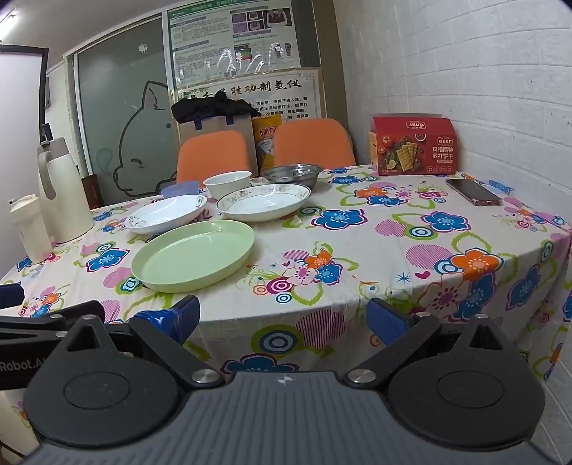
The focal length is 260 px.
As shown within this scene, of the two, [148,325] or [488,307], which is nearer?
[148,325]

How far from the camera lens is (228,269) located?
302 millimetres

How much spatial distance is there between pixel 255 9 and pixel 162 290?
1.734 meters

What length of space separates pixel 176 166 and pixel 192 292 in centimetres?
160.3

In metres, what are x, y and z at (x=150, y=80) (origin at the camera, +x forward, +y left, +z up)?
(1.381, 0.897, 1.007)

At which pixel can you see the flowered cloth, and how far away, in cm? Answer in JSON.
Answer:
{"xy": [357, 258], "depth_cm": 31.7}

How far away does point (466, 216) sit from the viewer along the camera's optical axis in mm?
378

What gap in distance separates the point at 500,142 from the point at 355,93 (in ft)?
3.495

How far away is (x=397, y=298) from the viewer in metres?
0.249

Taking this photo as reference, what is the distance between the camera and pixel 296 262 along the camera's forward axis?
0.324m

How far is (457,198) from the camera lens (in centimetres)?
45.7

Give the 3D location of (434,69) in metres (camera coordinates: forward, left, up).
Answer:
(0.598, -0.443, 0.493)

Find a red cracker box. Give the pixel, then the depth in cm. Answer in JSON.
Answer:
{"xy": [414, 145], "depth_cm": 60.3}

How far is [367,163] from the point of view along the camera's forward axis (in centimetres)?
135.3

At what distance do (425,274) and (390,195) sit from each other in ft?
0.915

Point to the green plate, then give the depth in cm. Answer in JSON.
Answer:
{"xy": [193, 255], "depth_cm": 37.4}

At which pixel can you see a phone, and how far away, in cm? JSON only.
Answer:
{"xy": [473, 192], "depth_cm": 45.3}

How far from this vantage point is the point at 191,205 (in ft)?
1.835

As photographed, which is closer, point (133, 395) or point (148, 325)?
point (133, 395)

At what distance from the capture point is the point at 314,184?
590 millimetres

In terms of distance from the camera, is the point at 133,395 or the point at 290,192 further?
the point at 290,192
